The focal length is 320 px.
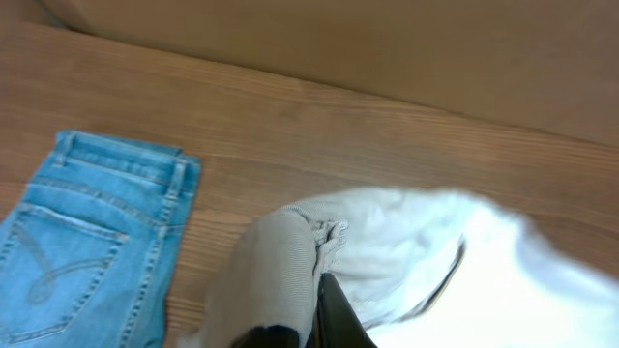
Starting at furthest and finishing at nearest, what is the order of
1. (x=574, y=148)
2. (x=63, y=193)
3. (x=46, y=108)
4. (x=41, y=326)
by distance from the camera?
(x=574, y=148) > (x=46, y=108) > (x=63, y=193) > (x=41, y=326)

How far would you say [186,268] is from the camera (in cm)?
41.9

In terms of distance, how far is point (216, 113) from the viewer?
1.667ft

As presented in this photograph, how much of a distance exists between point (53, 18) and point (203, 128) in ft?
1.146

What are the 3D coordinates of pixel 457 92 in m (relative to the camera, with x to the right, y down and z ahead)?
(0.238, -0.133, 0.504)

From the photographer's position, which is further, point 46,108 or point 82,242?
point 46,108

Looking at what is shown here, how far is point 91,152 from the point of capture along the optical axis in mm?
408

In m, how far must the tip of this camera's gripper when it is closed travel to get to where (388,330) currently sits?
0.389

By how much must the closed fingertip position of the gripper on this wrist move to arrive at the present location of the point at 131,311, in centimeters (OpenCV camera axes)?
(-20.8, 12.6, 26.7)

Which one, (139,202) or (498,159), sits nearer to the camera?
(139,202)

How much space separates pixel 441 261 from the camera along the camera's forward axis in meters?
0.463

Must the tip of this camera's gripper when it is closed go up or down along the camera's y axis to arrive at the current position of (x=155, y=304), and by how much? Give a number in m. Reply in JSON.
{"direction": "down", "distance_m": 0.123}

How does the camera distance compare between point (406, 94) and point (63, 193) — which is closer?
point (63, 193)

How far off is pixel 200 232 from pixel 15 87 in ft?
1.256

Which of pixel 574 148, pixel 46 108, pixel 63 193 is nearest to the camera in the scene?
pixel 63 193

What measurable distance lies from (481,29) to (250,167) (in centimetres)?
36.3

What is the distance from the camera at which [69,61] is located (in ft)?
1.696

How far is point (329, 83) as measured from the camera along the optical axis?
0.550m

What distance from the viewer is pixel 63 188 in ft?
1.312

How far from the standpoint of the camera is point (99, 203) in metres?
0.398

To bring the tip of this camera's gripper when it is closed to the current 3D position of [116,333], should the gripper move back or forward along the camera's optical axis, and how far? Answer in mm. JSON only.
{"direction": "forward", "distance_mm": 258}

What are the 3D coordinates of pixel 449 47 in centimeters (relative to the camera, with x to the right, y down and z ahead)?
(19.0, -17.4, 42.8)

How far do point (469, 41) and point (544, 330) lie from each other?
412 mm

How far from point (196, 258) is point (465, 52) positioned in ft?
1.524

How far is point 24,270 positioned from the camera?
0.371 m

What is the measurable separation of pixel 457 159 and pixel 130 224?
49.7 centimetres

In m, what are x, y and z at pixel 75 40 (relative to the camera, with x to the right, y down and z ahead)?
(-0.402, -0.231, 0.533)
